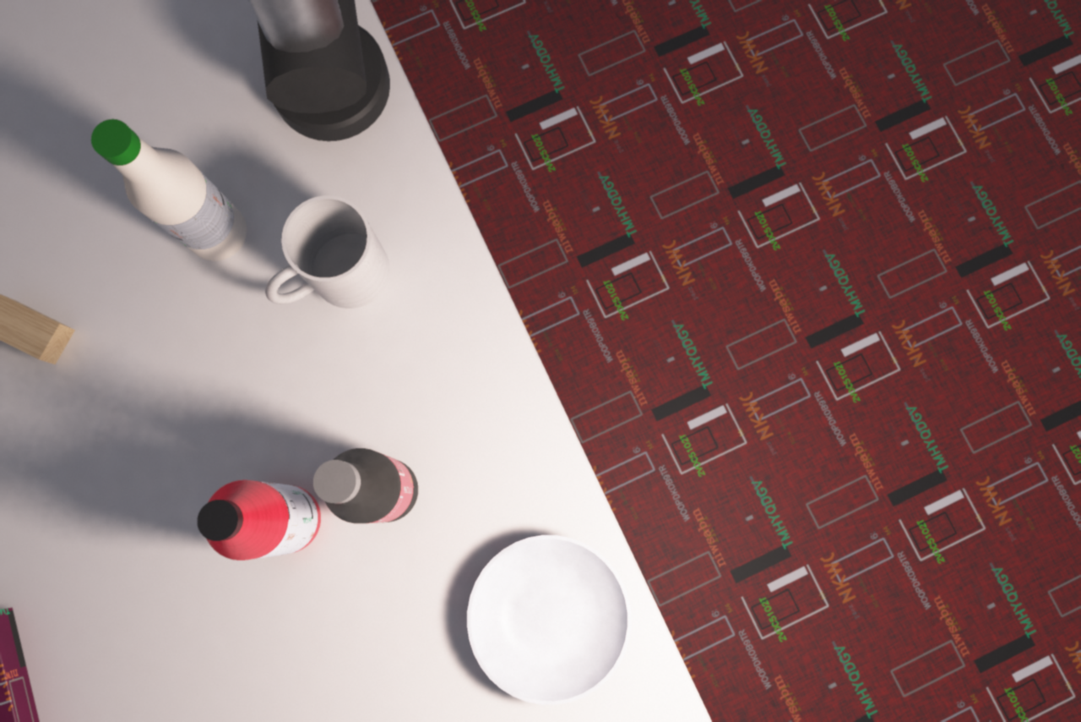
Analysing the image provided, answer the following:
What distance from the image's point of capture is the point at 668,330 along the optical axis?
153.0 cm

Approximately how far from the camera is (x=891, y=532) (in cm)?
147.9

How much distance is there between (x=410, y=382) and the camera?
0.898 m

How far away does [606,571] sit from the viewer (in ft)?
2.772

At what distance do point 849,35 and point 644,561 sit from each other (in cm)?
96.3

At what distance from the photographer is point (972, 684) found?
1442mm

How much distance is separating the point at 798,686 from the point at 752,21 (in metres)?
1.101

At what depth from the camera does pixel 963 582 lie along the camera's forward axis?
4.812ft

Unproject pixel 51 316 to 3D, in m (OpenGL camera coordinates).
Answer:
(-0.474, 0.043, -0.907)

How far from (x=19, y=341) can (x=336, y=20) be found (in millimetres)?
420

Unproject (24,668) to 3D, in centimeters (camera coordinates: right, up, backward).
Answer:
(-46.8, -27.9, -85.0)

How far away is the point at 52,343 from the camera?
0.880 meters

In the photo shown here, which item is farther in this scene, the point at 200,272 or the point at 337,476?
the point at 200,272

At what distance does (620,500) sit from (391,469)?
0.793 m

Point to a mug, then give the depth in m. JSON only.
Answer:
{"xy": [331, 252], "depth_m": 0.915}

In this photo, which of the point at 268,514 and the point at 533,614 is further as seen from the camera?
the point at 533,614

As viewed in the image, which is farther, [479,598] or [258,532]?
[479,598]

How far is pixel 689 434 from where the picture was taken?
59.17 inches
